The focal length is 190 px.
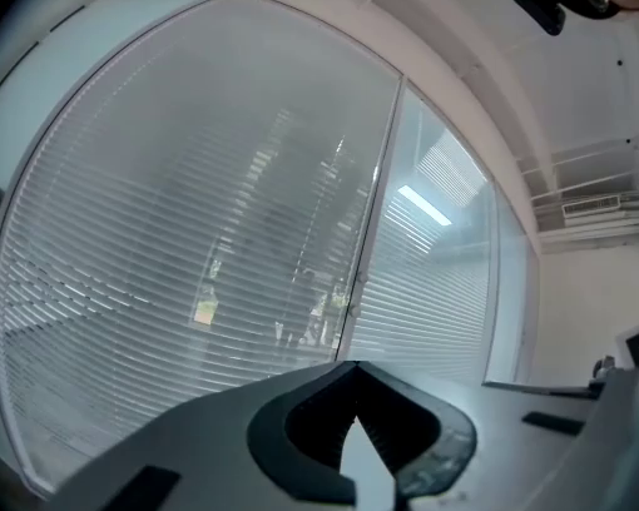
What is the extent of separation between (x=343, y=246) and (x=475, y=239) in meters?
0.925

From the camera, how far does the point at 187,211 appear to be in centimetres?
43.9

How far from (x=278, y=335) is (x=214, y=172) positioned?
1.524ft

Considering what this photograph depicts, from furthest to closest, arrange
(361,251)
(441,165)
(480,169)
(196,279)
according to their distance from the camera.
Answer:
(480,169) > (441,165) > (361,251) > (196,279)

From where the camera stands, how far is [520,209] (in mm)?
1530

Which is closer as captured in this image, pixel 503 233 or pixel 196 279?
pixel 196 279

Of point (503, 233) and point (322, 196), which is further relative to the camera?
point (503, 233)

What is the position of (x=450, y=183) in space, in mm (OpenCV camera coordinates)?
(714, -419, 867)

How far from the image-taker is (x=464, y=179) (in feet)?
3.092

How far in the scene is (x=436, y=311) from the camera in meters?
0.705

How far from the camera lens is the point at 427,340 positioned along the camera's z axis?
670 mm

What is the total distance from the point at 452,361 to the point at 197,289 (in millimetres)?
1096

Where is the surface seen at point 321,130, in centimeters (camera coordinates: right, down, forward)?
(-0.6, -43.4, 60.0)

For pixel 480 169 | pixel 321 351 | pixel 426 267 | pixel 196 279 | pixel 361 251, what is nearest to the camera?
pixel 196 279

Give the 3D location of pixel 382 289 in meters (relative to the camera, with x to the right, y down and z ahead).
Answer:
(0.216, 0.119, 0.616)

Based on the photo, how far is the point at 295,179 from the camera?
549 millimetres

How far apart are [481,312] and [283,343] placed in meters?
1.166

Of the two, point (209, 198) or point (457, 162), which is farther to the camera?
point (457, 162)

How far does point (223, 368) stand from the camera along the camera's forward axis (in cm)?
41.8

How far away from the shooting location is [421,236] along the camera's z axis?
0.721 metres

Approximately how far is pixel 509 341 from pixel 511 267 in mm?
690

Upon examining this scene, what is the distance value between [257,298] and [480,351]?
130.6 centimetres

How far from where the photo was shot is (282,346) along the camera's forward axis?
0.478 m
